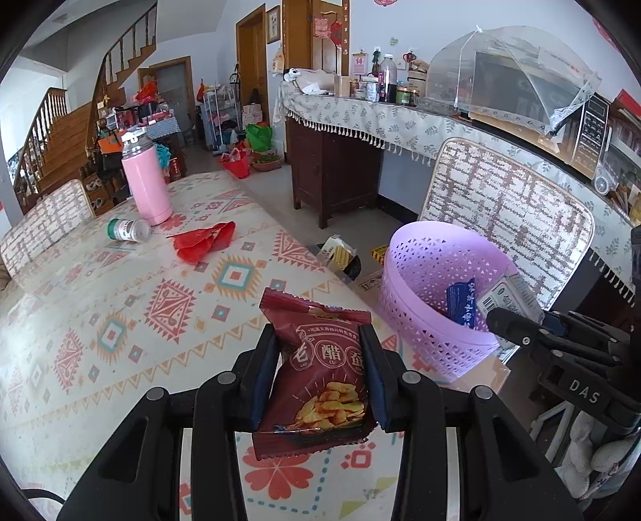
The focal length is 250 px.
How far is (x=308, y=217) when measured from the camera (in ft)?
5.96

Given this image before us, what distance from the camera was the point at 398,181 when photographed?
1640 millimetres

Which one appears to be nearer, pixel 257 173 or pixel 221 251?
pixel 221 251

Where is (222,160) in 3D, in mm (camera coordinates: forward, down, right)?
(2429, -1194, -1088)

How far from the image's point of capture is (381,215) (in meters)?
1.84

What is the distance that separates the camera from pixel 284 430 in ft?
0.24

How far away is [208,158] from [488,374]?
376.6 centimetres

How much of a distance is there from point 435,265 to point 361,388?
0.36 meters

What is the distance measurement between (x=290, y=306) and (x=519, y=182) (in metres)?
0.54

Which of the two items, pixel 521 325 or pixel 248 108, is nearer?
pixel 521 325

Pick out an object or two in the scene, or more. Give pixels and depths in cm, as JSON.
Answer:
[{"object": "dark red snack bag", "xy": [321, 377], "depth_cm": 8.6}, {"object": "pink thermos", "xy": [146, 184], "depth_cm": 33.8}, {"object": "woven-backed chair", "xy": [509, 225], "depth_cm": 40.7}, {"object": "sideboard", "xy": [381, 116], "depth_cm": 88.3}, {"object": "crumpled red wrapper", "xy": [204, 241], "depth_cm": 32.3}, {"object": "patterned table", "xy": [120, 313], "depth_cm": 24.1}]

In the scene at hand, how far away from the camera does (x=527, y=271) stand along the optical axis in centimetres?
39.4

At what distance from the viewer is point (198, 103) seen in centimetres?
326.2

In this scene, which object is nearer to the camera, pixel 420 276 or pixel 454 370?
pixel 454 370

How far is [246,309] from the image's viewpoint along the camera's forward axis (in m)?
0.26

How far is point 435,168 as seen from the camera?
1.712 feet

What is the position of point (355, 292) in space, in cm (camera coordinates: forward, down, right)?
(27.7, 2.9, 4.0)

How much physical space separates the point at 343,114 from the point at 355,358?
123.2cm
